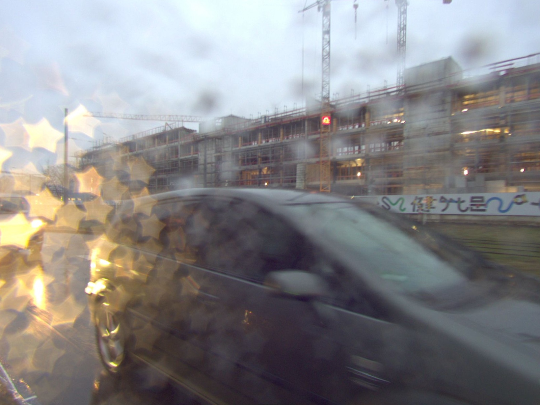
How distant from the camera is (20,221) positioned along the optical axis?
9.28m

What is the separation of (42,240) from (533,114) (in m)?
48.7

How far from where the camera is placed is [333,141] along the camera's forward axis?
52.0 m

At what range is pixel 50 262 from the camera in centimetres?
826

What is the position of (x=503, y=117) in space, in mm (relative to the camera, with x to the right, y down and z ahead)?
(25967, -9163, 37437)

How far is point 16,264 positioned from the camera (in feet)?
29.6

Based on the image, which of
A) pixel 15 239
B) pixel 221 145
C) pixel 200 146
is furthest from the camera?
pixel 200 146

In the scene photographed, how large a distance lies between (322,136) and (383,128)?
336 inches

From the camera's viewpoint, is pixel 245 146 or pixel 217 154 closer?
pixel 245 146

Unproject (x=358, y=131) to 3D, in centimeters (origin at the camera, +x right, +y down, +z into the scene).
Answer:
(1308, -1009, 4934)

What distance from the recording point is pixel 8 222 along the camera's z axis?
29.8ft

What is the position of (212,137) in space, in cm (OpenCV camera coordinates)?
(-1205, -1328, 7110)

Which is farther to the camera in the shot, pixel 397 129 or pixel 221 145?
pixel 221 145

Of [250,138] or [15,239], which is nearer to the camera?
[15,239]

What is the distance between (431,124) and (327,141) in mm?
16425

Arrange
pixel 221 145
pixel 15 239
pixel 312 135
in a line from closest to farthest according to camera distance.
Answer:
1. pixel 15 239
2. pixel 312 135
3. pixel 221 145

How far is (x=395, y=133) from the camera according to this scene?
4921 cm

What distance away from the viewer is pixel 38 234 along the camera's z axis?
31.5ft

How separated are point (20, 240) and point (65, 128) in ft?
80.7

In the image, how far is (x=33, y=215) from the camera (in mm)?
9559

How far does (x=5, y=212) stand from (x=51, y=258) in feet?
5.56

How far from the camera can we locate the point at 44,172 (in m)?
32.8

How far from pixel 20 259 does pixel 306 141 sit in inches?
1956
